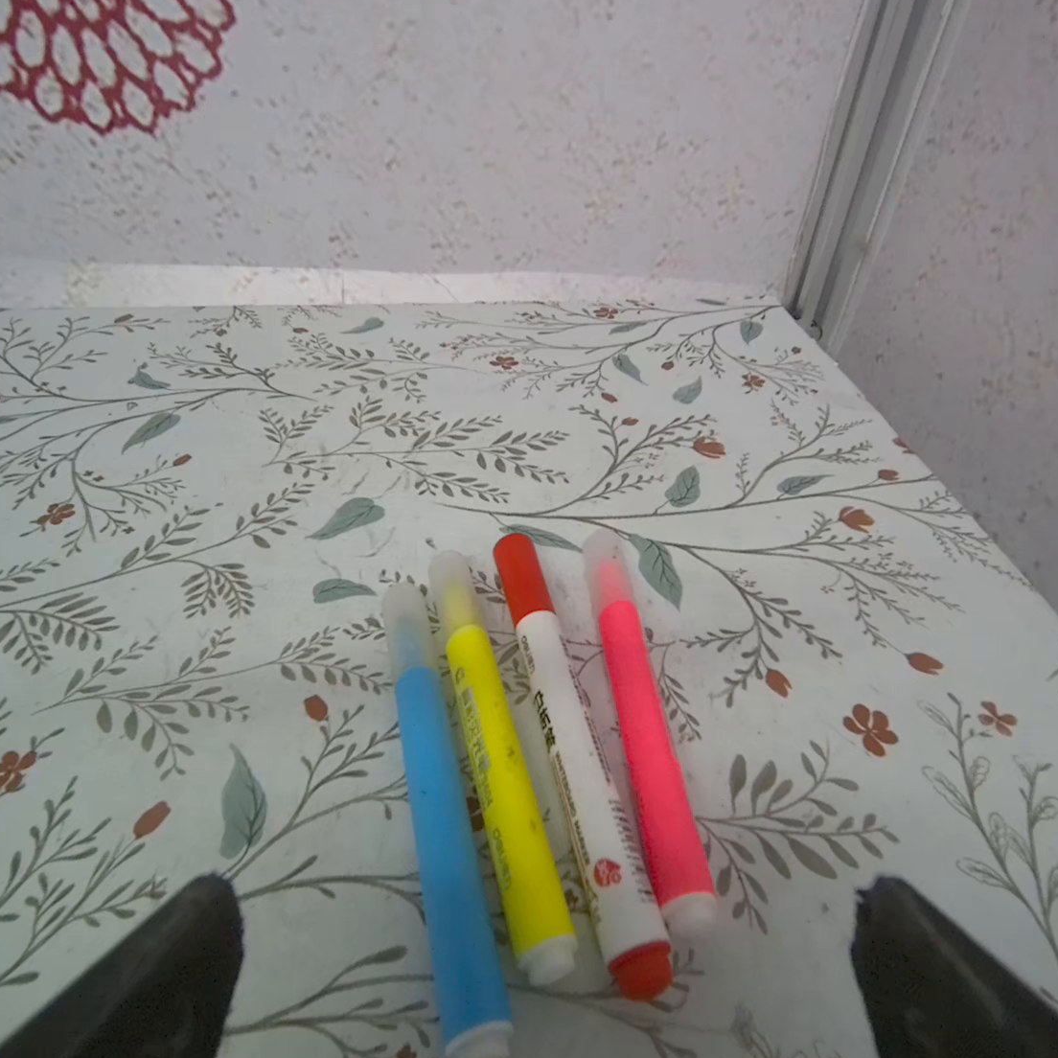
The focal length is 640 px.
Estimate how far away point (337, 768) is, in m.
0.19
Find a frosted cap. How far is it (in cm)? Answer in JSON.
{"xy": [407, 621], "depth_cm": 21.9}
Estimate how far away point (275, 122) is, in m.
0.39
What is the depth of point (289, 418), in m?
0.32
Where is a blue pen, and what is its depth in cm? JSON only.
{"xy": [465, 956], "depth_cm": 14.7}
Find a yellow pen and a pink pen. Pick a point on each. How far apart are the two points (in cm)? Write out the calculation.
Yellow pen: pixel (541, 932), depth ≈ 15.2 cm
Pink pen: pixel (669, 829), depth ≈ 17.0 cm
Difference in the image plane ≈ 3.7 cm
Depth difference = 17.0 - 15.2 = 1.8 cm
Straight-line distance = √(difference in the image plane² + depth difference²) = √(3.7² + 1.8²) = 4.1 cm
